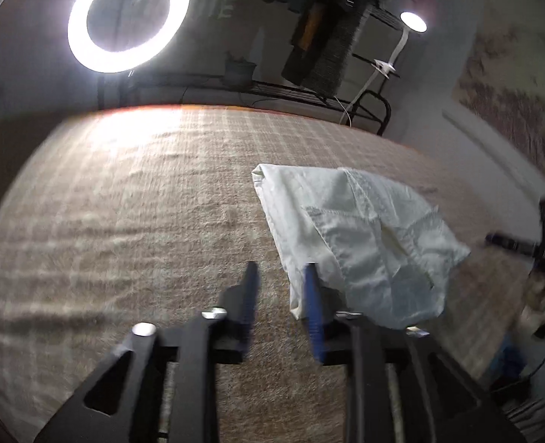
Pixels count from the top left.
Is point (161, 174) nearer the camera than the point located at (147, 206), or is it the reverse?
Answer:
point located at (147, 206)
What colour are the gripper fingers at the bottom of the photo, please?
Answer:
Mostly black.
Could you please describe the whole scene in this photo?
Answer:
A pale, loosely folded piece of cloth lies on a brown tabletop with a wood-like grain, and the rest of the tabletop is mostly clear. Dark gripper fingers reach in from the bottom of the view. In the background there are a glowing ring light, a small lamp and some dark equipment on a stand.
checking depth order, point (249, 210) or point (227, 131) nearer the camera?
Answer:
point (249, 210)
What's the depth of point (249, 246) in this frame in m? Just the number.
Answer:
0.248
